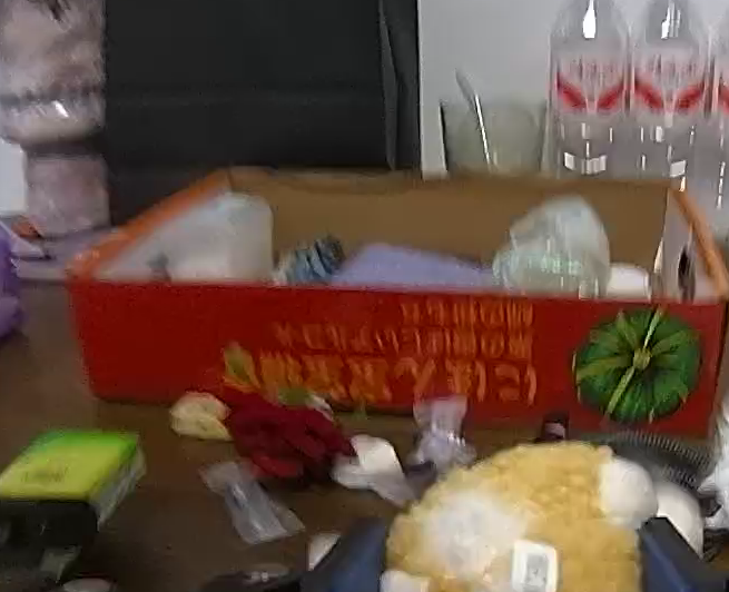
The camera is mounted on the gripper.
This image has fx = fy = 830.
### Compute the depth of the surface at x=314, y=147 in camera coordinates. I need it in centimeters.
62.2

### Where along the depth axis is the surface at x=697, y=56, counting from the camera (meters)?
0.572

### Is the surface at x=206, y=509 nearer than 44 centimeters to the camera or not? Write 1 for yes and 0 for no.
1

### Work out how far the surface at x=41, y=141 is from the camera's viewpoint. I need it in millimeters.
703

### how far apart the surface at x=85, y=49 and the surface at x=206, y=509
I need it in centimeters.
49.4

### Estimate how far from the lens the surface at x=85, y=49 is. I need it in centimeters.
68.1

